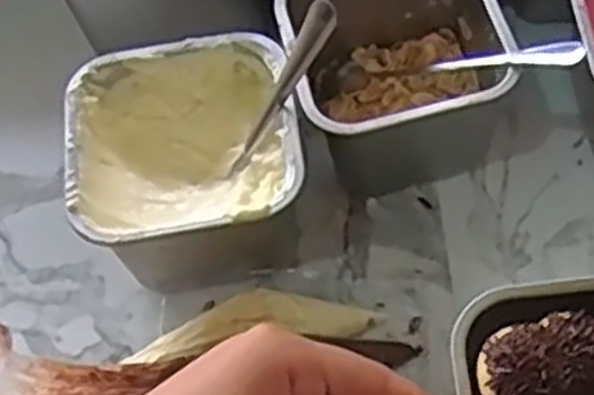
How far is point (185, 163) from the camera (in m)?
0.457
